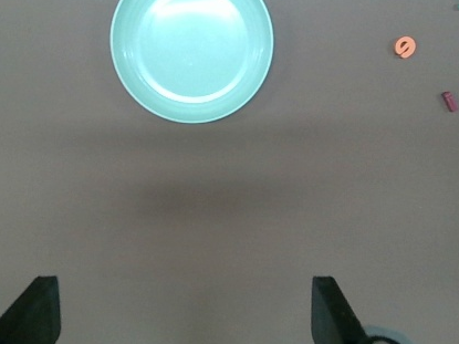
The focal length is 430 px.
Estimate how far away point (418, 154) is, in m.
0.573
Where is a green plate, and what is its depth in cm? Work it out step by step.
Pixel: (191, 40)
Edge pixels: (111, 40), (272, 40)
Size in the image = 272 - 111 = 161 px
True size ≈ 19.5 cm
Depth = focal length × true size / size in the image = 430 × 19.5 / 161 = 52.1 cm
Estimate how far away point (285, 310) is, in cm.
61.4
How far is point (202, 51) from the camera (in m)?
0.538
